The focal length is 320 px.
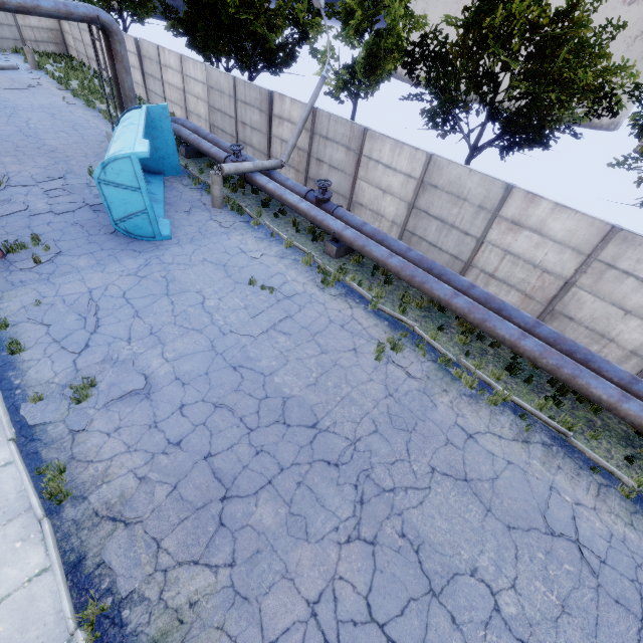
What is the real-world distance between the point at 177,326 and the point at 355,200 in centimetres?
941

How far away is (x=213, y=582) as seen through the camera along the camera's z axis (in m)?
4.81

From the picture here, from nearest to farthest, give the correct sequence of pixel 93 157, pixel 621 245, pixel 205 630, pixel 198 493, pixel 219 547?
pixel 205 630
pixel 219 547
pixel 198 493
pixel 621 245
pixel 93 157

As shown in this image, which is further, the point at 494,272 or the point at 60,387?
the point at 494,272

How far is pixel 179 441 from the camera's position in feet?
20.5

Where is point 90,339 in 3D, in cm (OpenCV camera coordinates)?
(-549, 42, 765)

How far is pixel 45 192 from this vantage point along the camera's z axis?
40.0 feet

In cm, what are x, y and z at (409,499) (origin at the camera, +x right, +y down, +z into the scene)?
(168, 341, 614)

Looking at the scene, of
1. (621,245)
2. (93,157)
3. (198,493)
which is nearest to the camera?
(198,493)

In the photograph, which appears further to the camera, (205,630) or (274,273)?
(274,273)

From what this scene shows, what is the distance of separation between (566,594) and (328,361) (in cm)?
609

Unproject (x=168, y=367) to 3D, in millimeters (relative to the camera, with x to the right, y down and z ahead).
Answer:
(-3541, 1056, 7430)

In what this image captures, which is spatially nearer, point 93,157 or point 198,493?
point 198,493

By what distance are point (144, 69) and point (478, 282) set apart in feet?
87.5

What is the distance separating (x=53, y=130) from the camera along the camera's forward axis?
16938 millimetres

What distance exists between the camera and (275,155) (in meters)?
16.5

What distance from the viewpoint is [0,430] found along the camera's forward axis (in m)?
5.86

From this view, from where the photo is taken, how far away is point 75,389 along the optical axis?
21.2 ft

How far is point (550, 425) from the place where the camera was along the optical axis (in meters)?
7.97

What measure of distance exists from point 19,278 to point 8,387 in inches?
151

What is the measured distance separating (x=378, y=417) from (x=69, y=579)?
5814 millimetres

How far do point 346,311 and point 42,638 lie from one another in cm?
847

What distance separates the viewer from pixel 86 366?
6988 mm
